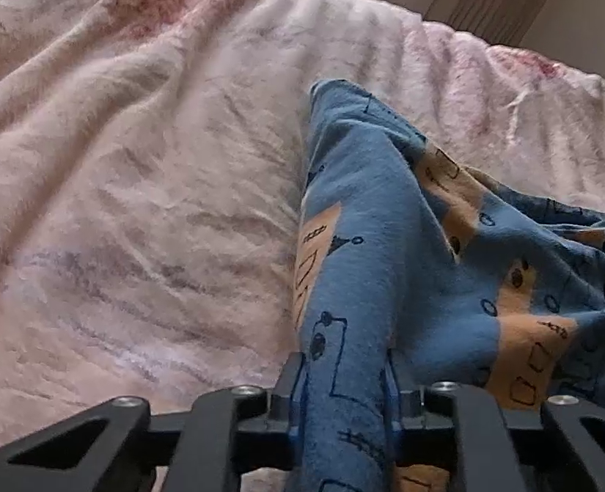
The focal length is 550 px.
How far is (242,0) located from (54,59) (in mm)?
148

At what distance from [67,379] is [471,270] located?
15.9cm

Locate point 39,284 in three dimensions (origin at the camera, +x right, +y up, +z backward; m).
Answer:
(-0.092, -0.014, -0.174)

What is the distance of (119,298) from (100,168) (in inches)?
2.50

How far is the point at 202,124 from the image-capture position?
0.849 feet

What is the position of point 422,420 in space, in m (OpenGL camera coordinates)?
(0.022, -0.033, -0.097)

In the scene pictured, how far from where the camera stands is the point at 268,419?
0.100 metres

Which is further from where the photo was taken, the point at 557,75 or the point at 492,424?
the point at 557,75

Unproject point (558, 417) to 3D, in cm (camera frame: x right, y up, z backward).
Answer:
(4.3, -3.0, -8.2)

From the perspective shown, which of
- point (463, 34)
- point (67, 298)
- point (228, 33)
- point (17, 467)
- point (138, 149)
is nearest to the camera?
point (17, 467)

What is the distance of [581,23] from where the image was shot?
133.0cm

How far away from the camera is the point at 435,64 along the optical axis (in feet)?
1.319

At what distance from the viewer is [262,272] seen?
0.716 ft

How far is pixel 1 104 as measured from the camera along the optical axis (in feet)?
0.706

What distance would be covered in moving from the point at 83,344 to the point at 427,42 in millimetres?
370

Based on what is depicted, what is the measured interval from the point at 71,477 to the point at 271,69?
274 mm

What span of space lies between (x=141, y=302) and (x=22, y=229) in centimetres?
5.4

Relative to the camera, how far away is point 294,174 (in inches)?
10.20

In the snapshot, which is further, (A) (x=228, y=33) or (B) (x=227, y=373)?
(A) (x=228, y=33)

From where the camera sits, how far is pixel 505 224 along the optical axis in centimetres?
23.7

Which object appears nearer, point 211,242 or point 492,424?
point 492,424

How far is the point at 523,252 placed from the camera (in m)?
0.228

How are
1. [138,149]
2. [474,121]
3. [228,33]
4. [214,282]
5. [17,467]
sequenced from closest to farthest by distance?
1. [17,467]
2. [214,282]
3. [138,149]
4. [228,33]
5. [474,121]
